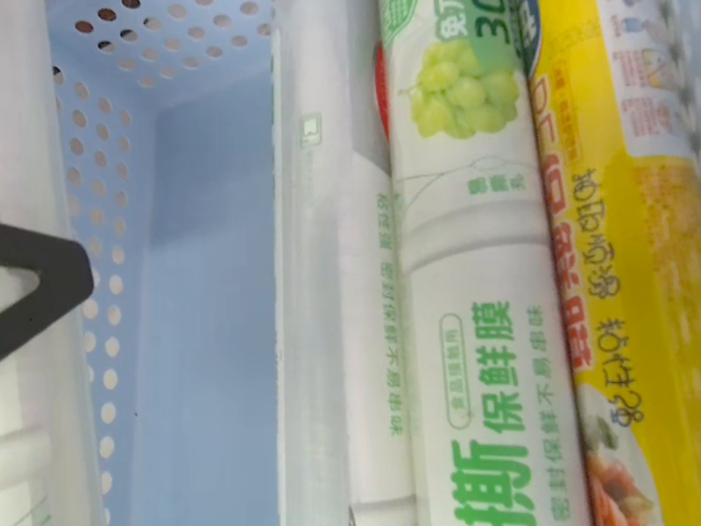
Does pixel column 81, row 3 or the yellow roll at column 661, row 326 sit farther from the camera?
pixel column 81, row 3
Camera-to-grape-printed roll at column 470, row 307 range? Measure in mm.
approx. 189 mm
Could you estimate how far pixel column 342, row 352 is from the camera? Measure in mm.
approx. 206 mm
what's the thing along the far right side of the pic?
yellow package with Chinese text
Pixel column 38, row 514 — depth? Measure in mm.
approx. 146 mm
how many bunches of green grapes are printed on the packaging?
There is one bunch of green grapes.
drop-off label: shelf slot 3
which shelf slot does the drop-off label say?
The label says shelf slot 3.
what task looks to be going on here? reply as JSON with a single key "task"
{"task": "picking or placing packaged rolls in a basket"}
